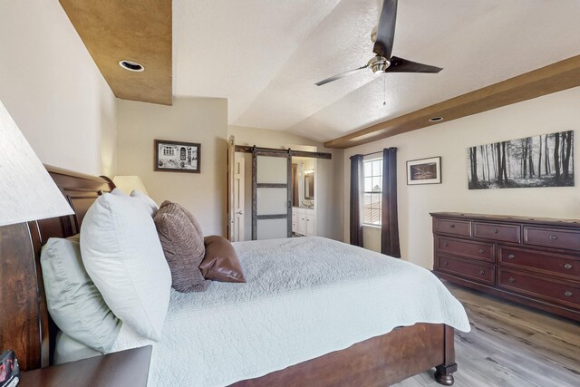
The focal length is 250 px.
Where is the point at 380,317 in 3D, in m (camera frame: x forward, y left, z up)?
(1.39, -0.51, -0.70)

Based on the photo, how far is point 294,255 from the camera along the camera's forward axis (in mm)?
1997

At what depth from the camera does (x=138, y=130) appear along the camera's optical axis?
3.09 metres

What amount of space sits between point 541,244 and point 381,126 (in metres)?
2.59

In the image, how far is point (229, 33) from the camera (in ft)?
7.23

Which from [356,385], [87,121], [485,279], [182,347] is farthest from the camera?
[485,279]

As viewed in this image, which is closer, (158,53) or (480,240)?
(158,53)

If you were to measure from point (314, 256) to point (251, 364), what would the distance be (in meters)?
0.96

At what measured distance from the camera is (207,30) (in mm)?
2156

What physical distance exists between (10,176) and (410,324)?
1788mm

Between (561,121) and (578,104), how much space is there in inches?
7.5

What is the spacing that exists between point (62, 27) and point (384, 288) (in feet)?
8.24

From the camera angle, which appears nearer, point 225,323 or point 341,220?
point 225,323

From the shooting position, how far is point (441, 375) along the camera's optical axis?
1.61 m

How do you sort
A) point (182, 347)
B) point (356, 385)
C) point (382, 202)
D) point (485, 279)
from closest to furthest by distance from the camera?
1. point (182, 347)
2. point (356, 385)
3. point (485, 279)
4. point (382, 202)

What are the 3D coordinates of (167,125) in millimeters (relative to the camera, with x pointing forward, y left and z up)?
(3205, 1594, 882)

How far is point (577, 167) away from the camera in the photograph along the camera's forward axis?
2.52m

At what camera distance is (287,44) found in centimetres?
244

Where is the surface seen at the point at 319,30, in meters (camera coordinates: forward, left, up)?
(2.29, -0.27, 1.51)

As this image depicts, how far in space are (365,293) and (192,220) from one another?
122 cm

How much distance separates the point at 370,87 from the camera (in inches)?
129

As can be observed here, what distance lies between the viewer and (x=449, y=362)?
162 cm

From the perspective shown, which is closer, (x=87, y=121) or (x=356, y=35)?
(x=87, y=121)
